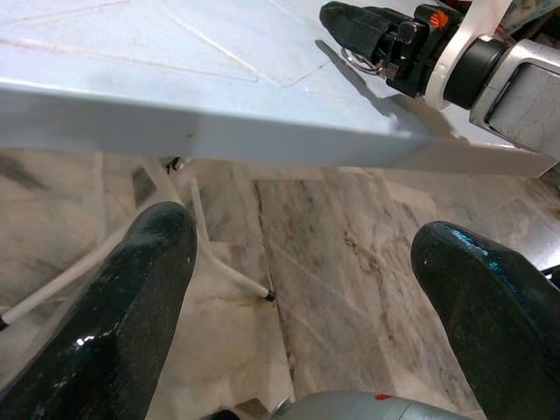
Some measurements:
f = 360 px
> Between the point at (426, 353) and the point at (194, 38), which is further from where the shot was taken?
The point at (426, 353).
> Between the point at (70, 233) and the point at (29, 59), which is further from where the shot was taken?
The point at (70, 233).
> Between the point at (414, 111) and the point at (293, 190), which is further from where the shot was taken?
The point at (293, 190).
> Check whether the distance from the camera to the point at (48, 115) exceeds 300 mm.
No.
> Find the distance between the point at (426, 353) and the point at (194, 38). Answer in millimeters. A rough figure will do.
1131 mm.
